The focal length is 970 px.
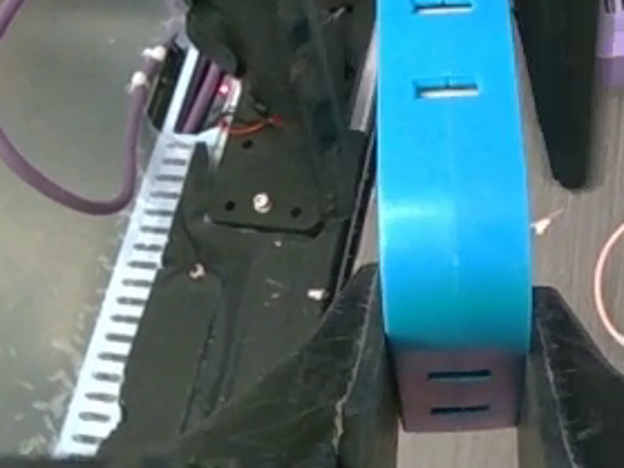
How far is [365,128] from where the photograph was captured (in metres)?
0.58

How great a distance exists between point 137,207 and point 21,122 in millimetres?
110

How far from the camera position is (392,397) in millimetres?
116

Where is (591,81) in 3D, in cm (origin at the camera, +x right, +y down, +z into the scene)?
(3.9, -2.1, 13.1)

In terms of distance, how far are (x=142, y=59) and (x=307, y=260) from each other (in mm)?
190

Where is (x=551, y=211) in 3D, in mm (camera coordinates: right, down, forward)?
(133, -12, 524)

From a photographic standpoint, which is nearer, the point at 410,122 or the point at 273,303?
the point at 410,122

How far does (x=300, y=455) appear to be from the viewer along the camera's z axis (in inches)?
3.23

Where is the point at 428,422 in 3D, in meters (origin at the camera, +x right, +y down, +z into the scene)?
(0.015, 0.024, 0.126)

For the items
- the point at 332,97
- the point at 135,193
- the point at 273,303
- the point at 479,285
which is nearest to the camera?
the point at 479,285

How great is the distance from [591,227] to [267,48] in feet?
1.37

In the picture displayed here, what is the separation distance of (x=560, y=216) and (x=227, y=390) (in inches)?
7.98

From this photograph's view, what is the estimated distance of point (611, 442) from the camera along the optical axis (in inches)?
3.19

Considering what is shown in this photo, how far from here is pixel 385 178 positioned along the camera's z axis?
108 millimetres

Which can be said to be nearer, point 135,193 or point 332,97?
point 332,97

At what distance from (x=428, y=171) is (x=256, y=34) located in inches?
1.34

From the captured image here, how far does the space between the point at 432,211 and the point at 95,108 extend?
1.836 ft

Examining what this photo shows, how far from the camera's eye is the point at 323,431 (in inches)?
3.45

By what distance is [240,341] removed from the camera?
1.783ft

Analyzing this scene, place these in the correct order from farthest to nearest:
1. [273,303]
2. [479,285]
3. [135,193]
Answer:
[135,193]
[273,303]
[479,285]

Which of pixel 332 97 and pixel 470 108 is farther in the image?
pixel 332 97

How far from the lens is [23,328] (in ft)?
1.93

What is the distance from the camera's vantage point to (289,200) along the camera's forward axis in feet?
1.85
